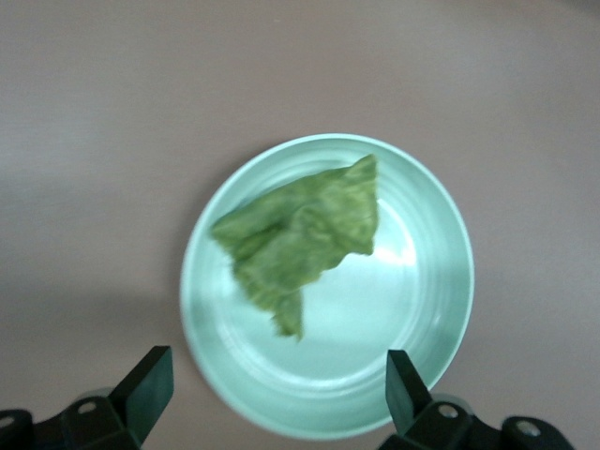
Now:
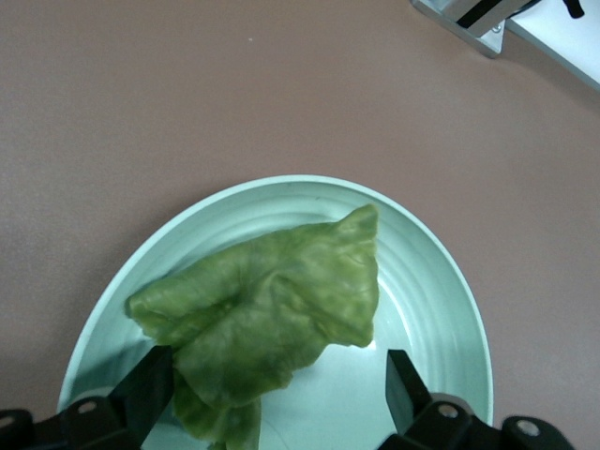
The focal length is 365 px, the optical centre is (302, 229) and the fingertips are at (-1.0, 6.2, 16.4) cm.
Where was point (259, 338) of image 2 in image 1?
[296, 251]
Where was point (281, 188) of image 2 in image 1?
[305, 145]
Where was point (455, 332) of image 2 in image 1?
[448, 244]
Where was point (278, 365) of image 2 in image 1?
[311, 268]
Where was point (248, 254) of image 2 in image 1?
[285, 195]
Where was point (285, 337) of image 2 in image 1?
[314, 250]
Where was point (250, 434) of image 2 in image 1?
[297, 310]
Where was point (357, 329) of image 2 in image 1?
[362, 244]
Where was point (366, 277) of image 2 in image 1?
[368, 207]
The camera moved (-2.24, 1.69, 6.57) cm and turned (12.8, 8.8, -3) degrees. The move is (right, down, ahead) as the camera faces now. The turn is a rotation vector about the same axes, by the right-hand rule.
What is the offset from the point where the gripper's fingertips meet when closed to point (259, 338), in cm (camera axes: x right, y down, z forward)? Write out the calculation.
Same point in image 1: (296, 251)
Lens distortion: small
Without the rotation = (296, 251) rotated by (-12.8, -8.8, 3) degrees = (234, 335)
Shift in x = 234 − 259 = -25 px
Pixels from centre = 234 − 302 = -68 px
Depth = (focal length × move right − pixels from centre × move ahead) / shift = (365 × (-2.24) − (-68) × 6.57) / (-25) = (-817.6 − (-446.76)) / (-25) = -370.84 / (-25) = 14.8 cm
Right of the camera = (x − centre x) × depth / focal length = (259 − 302) × 14.8 / 365 = -1.7 cm
Down from the camera = (y − centre y) × depth / focal length = (338 − 229) × 14.8 / 365 = 4.4 cm
Offset = (right, down, depth) − fingertips = (-1.7, 4.4, 14.8) − (-1.0, 6.2, 16.4) = (-0.7, -1.8, -1.6) cm
Between the fingers? no
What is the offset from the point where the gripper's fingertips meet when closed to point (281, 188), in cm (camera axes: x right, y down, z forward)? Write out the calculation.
Same point in image 1: (305, 145)
Lens distortion: small
Without the rotation = (305, 145) rotated by (-12.8, -8.8, 3) degrees = (251, 226)
Shift in y = 226 − 188 = 38 px
Pixels from centre = 226 − 229 = -3 px
Depth = (focal length × move down − pixels from centre × move ahead) / shift = (365 × 1.69 − (-3) × 6.57) / 38 = (616.85 − (-19.71)) / 38 = 636.56 / 38 = 16.8 cm
Right of the camera = (x − centre x) × depth / focal length = (281 − 302) × 16.8 / 365 = -1.0 cm
Down from the camera = (y − centre y) × depth / focal length = (188 − 229) × 16.8 / 365 = -1.9 cm
Offset = (right, down, depth) − fingertips = (-1.0, -1.9, 16.8) − (-1.0, 6.2, 16.4) = (0.0, -8.1, 0.4) cm
Between the fingers? no
